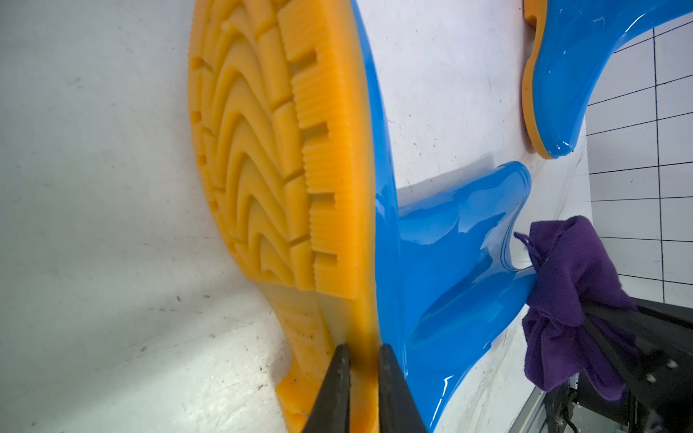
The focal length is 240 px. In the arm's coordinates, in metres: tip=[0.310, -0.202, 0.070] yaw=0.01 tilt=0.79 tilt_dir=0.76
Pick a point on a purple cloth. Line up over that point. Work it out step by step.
Purple cloth: at (576, 271)
Going straight down, the gripper lands at: (354, 353)
Offset right in the image ≈ 0.214 m
Offset up in the image ≈ 0.011 m
Image right, in the arm's axes = (cos(yaw), sin(yaw)) = (cos(0.01), sin(0.01)) = (1.000, 0.010)
Image up, in the arm's axes = (-sin(yaw), cos(yaw)) = (-0.010, 1.000)
Move = offset right × image right + offset up × image up = 0.214 × (1.000, 0.010) + 0.011 × (-0.010, 1.000) = (0.214, 0.013) m
New position = tip + move = (0.310, -0.202) + (0.214, 0.013) = (0.524, -0.189) m
Distance to move = √(0.214² + 0.013²) = 0.214 m
Already lined up (within 0.02 m)? 0.214 ≥ 0.02, so no
